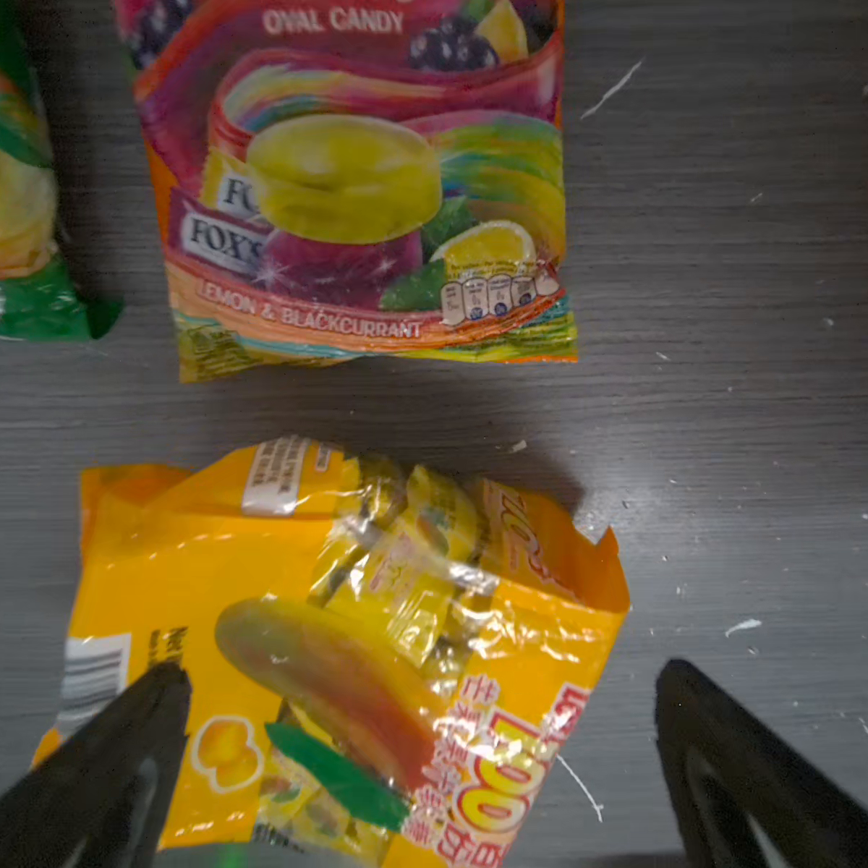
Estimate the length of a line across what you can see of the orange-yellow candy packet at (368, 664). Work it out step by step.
True size ≈ 14.2 cm
Endpoints: (72, 616), (587, 701)
Size in the image = sqrt((587 - 72)^2 + (701 - 616)^2) = 522 px
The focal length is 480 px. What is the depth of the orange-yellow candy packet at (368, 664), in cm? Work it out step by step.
Depth = focal length * true size / size in the image = 480 * 14.2 / 522 = 13.1 cm
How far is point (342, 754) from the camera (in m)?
0.155
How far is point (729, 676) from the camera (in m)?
0.226
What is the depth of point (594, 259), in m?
0.171
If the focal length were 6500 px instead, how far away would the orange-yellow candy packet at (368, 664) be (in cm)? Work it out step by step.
Depth = focal length * true size / size in the image = 6500 * 14.2 / 522 = 176.8 cm
